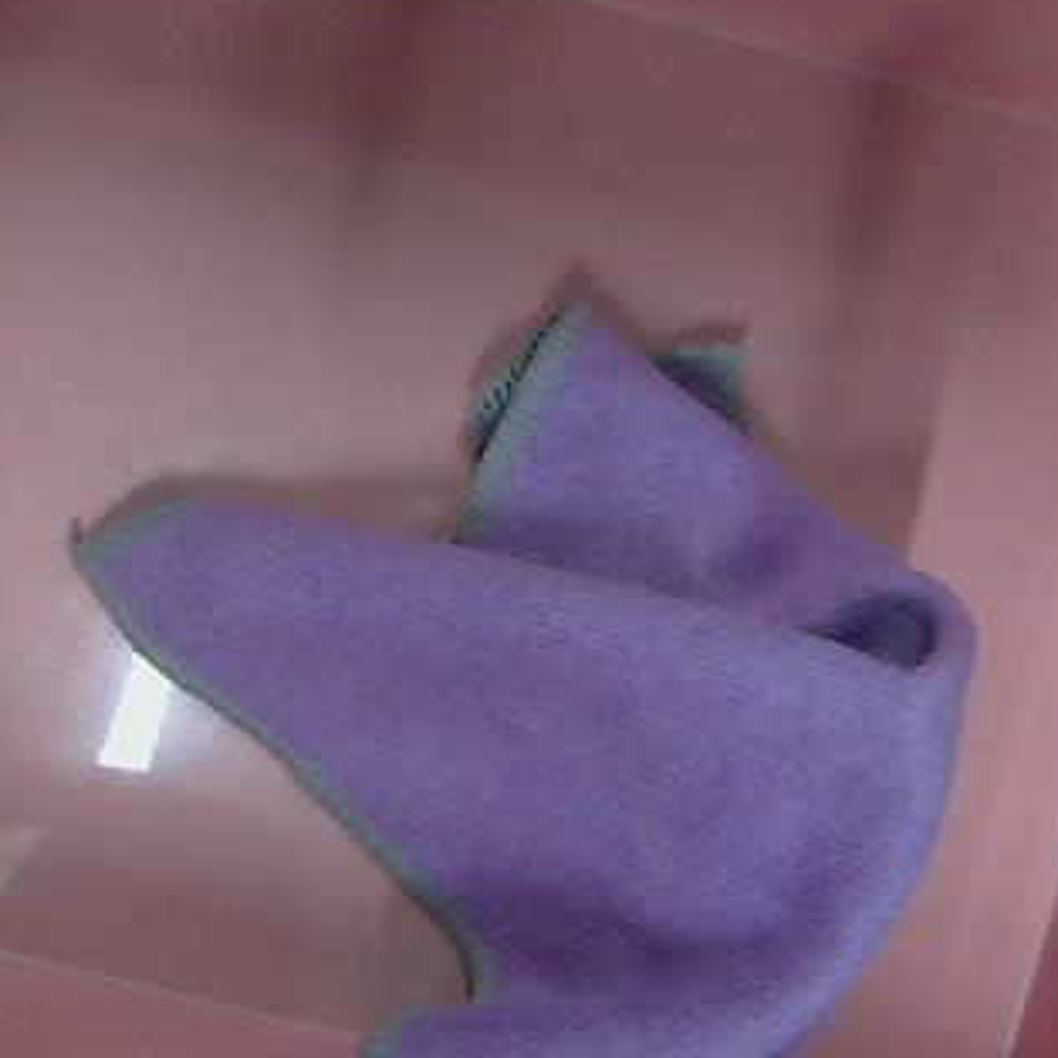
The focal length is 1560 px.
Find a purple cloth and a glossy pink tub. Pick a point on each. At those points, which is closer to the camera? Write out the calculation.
Purple cloth: pixel (637, 728), depth ≈ 28.0 cm
Glossy pink tub: pixel (5, 65), depth ≈ 31.0 cm
Compare the depths: 28.0 < 31.0
Answer: purple cloth
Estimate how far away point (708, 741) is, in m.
0.273
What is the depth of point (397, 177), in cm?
31.4
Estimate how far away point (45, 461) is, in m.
0.316
